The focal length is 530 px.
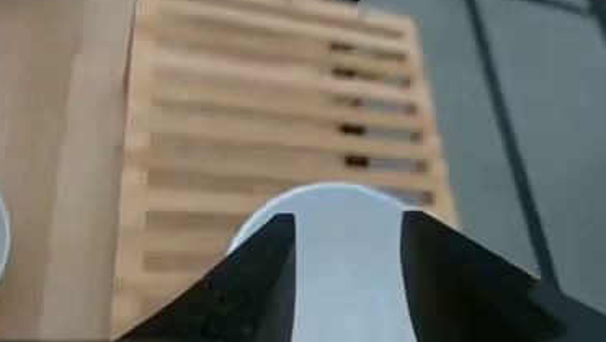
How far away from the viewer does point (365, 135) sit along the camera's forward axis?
17.64 inches

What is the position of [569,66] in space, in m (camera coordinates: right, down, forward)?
(1.156, -0.455, 2.302)

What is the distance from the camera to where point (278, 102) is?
403 millimetres

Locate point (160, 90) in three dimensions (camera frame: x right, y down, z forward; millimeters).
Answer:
(-100, -57, 371)

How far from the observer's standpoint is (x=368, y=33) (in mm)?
474

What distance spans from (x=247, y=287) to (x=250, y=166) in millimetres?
299

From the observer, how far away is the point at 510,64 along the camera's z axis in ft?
7.105

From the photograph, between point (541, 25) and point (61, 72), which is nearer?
point (61, 72)

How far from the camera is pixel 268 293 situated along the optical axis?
7.1 cm

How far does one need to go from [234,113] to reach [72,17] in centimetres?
29.0

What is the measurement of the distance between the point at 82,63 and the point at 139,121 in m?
0.234

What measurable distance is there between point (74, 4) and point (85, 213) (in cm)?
24.2

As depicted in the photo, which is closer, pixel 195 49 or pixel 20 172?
pixel 195 49

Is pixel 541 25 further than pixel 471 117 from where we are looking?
Yes

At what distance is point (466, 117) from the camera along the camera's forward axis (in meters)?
1.943

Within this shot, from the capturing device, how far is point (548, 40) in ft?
7.646

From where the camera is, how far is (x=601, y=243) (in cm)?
193.2
